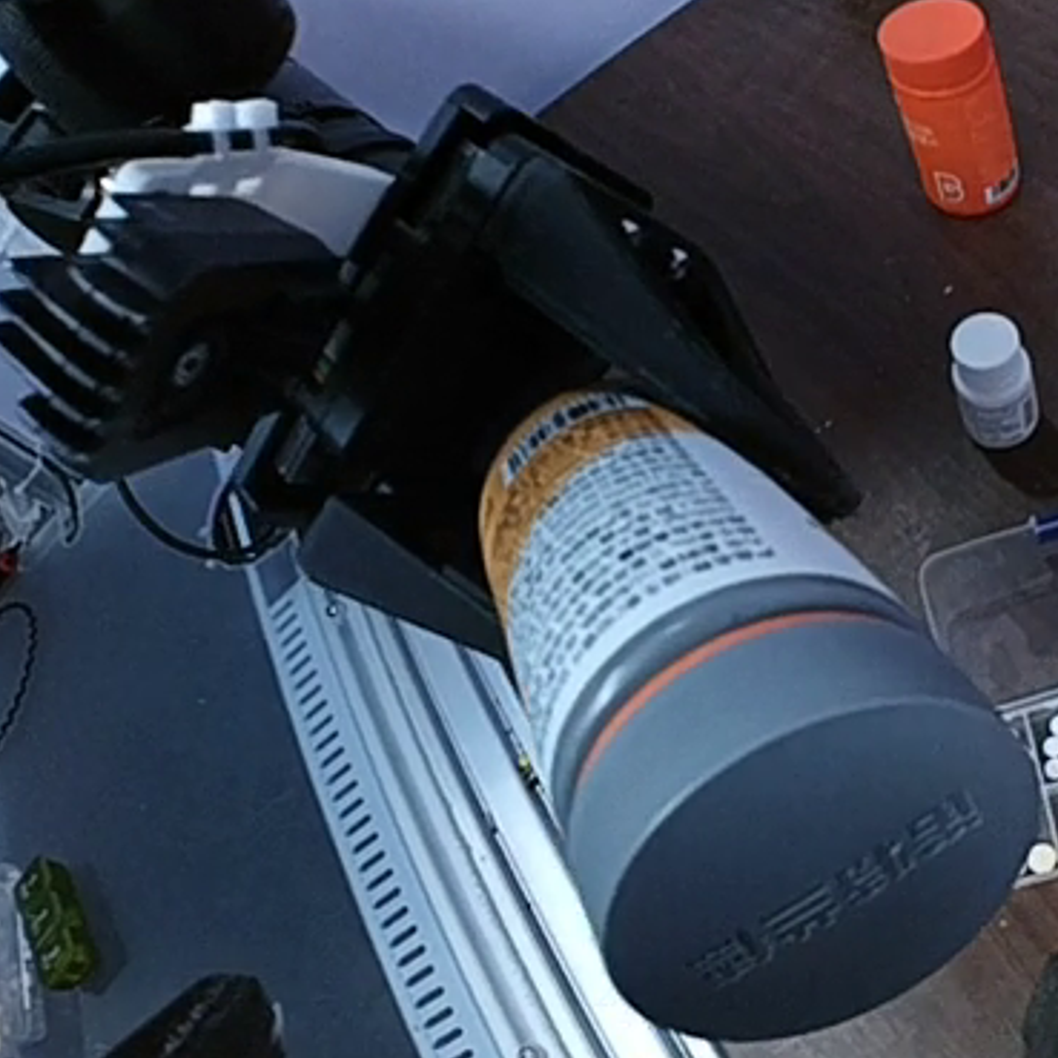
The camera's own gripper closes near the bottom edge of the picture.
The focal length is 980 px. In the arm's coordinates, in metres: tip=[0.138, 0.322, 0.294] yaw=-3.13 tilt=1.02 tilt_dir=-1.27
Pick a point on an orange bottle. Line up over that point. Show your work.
Orange bottle: pixel (939, 38)
Where the gripper would land: (661, 1038)
Offset right in the picture ≈ 0.075 m
Offset up in the picture ≈ 0.385 m
Picture right, in the arm's axes = (cos(yaw), sin(yaw)) = (cos(-3.13), sin(-3.13)) = (-1.000, -0.012)
Picture up, in the arm's axes = (-sin(yaw), cos(yaw)) = (0.012, -1.000)
Move = offset right × picture right + offset up × picture up = 0.075 × (-1.000, -0.012) + 0.385 × (0.012, -1.000) = (-0.070, -0.386) m
Target = tip + move = (0.138, 0.322) + (-0.070, -0.386) = (0.068, -0.064) m
Length of the move = √((-0.070)² + (-0.386)²) = 0.392 m
Lined up already (within 0.02 m)? 0.392 ≥ 0.02, so no
